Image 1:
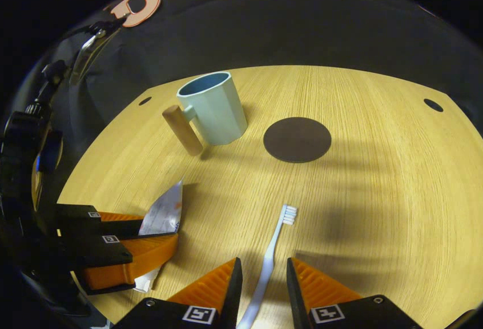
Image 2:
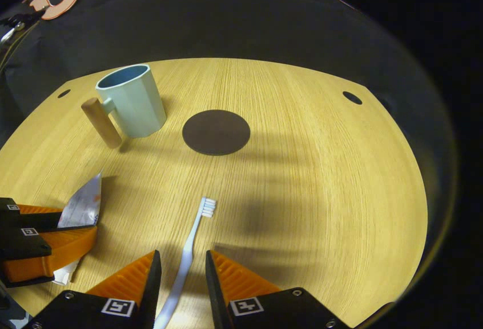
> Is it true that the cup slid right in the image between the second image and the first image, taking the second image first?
Yes.
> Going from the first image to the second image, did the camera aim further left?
No.
